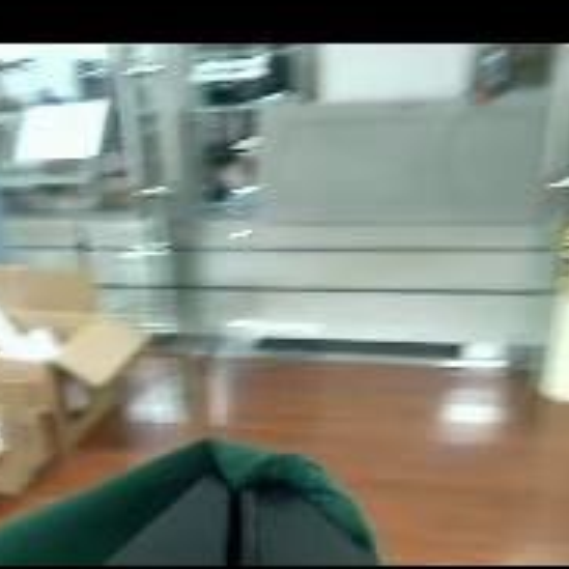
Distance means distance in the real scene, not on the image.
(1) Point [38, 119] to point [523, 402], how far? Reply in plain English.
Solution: Around 0.96 m.
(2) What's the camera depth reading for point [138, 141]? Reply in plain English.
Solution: 1.23 m or so.
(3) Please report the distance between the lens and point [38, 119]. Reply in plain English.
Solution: Depth: 1.24 m.
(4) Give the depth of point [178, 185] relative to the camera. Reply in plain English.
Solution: Estimated at 1.25 m.
